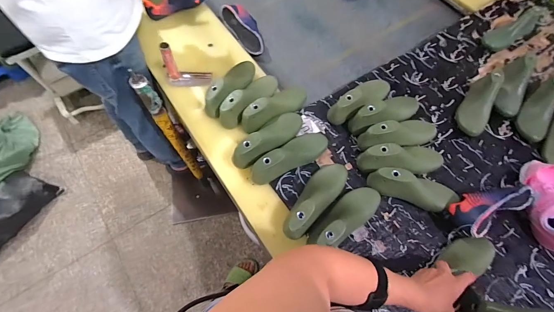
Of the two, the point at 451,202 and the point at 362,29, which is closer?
the point at 451,202

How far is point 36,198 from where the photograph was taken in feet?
4.31

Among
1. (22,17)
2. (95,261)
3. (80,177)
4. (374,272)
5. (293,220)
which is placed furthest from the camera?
(80,177)

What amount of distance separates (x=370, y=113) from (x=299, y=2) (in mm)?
602

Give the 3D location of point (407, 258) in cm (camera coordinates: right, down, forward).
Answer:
(28.5, 22.3, 59.5)

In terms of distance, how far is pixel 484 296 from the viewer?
0.57 metres

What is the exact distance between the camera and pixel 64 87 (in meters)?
1.58

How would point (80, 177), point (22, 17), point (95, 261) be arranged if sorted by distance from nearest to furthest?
point (22, 17), point (95, 261), point (80, 177)

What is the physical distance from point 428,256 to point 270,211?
1.186 feet

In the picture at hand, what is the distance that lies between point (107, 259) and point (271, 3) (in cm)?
127.0

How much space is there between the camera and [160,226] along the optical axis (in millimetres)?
1323

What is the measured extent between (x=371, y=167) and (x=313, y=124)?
7.52 inches

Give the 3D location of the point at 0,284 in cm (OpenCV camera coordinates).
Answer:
(-116.7, 54.1, 119.0)

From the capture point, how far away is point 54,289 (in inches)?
46.62

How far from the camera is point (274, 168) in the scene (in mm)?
594

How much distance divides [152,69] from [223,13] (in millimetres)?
309

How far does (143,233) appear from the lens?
4.288 ft

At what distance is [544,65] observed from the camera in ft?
3.30

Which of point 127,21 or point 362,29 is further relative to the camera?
point 362,29

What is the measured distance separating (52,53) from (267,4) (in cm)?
69.6

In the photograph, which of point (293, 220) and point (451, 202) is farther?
point (451, 202)

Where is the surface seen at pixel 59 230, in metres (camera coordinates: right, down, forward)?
(-1.022, 0.353, 1.322)

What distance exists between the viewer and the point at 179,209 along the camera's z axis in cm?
136.5
